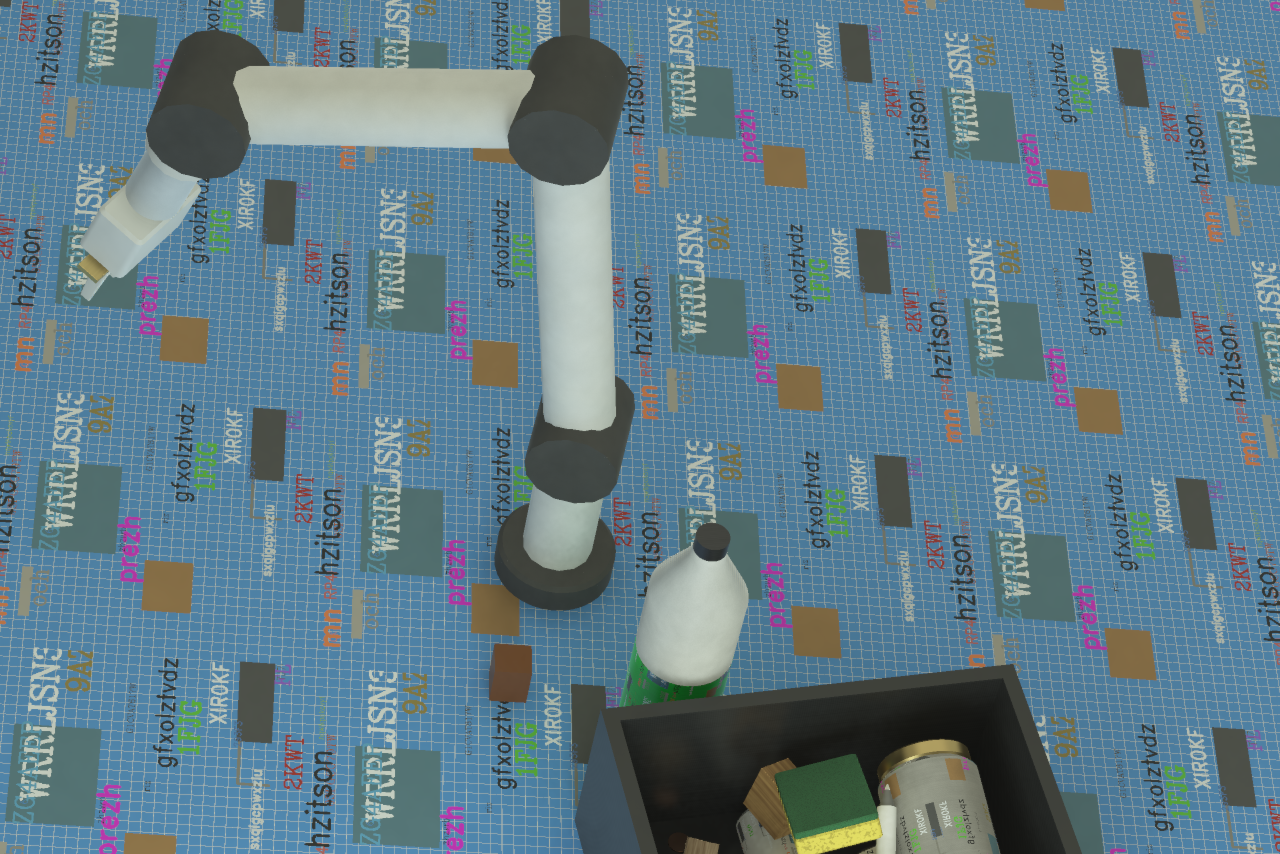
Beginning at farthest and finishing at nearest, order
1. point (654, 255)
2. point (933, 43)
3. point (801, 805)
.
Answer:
point (933, 43), point (654, 255), point (801, 805)

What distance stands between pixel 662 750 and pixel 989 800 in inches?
12.47

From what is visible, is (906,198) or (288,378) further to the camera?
(906,198)

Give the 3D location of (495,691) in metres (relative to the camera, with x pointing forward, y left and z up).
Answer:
(3.555, 0.132, -0.241)

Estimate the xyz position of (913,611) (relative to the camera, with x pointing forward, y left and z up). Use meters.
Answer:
(3.706, -0.260, -0.175)

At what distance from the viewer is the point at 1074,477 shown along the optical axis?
151.39 inches

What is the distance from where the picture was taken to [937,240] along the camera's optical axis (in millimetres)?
4028

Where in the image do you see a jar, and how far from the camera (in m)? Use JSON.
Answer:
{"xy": [937, 799], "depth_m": 3.357}

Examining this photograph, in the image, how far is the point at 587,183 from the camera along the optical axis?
3.255 metres

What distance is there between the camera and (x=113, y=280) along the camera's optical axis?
12.556 ft

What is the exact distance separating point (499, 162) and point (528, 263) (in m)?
0.141

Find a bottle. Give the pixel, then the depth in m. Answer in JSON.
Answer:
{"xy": [688, 624], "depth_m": 3.353}

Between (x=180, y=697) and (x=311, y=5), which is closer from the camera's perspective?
(x=180, y=697)

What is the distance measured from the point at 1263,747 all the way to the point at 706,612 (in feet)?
2.068

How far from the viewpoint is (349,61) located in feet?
13.355

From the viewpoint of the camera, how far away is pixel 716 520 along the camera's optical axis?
3.743 m

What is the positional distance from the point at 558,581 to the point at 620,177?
56.7 cm

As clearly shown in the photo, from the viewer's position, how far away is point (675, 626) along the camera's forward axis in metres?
3.357

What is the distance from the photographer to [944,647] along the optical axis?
12.084 ft
